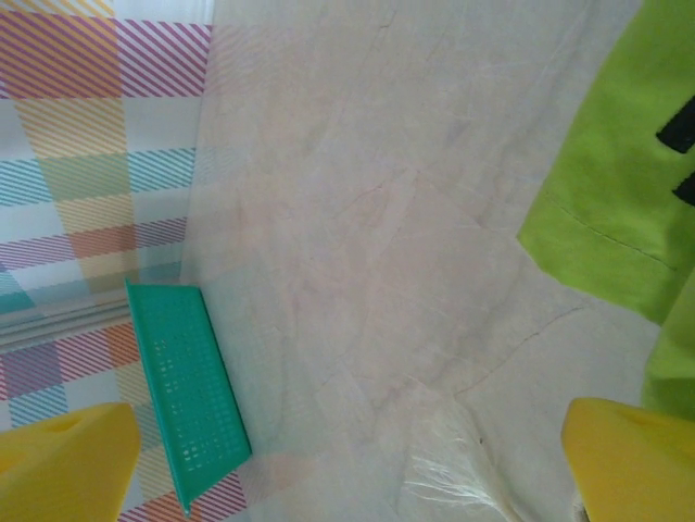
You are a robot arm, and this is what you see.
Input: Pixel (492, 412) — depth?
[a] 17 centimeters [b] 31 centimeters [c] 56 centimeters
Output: a
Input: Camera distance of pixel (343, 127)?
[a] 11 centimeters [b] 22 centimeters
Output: b
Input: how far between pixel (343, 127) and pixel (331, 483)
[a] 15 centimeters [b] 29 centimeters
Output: b
